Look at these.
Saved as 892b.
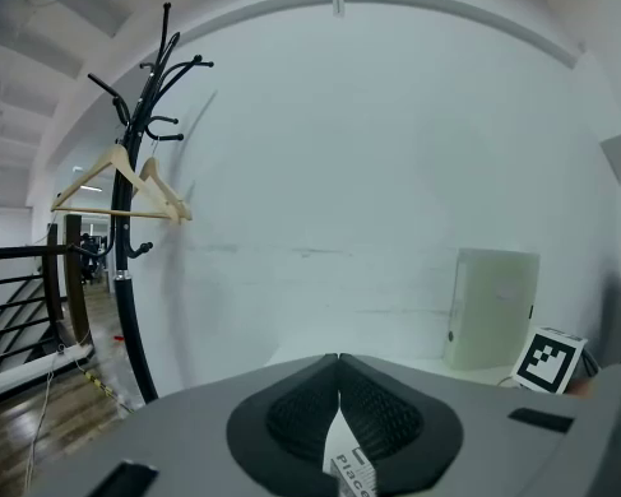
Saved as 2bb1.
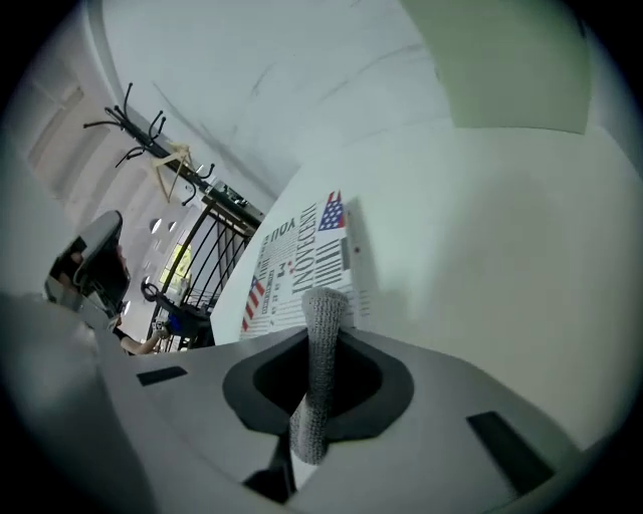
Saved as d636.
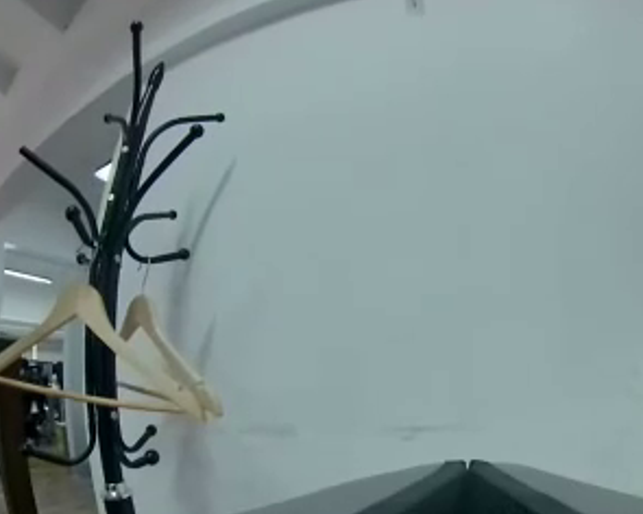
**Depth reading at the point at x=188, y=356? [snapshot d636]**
Approximately 74.5 centimeters.

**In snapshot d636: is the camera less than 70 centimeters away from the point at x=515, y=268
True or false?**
True.

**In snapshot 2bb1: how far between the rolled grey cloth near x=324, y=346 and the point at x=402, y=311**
Around 7.0 centimeters, point to point.

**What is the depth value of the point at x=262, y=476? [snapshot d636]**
That's 59.2 centimeters.

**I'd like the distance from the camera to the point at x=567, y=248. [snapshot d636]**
Its depth is about 43.4 centimeters.

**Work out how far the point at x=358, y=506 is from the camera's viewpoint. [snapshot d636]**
Its depth is about 7.5 centimeters.

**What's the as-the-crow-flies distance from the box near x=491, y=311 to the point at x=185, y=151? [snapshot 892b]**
Roughly 107.7 centimeters.

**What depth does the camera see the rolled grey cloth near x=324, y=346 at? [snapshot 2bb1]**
Its depth is about 8.5 centimeters.

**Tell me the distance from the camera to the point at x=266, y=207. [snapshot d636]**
The point at x=266, y=207 sits about 74.1 centimeters away.

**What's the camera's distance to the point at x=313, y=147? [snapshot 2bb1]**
About 41.0 centimeters.

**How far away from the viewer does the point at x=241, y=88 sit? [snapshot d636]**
About 92.3 centimeters.

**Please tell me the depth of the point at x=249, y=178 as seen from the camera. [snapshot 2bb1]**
It's roughly 79.9 centimeters from the lens.

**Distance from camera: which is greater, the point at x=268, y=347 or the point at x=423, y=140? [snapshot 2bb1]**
The farther one is the point at x=423, y=140.

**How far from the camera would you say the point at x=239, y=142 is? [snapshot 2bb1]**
51.8 centimeters or so.

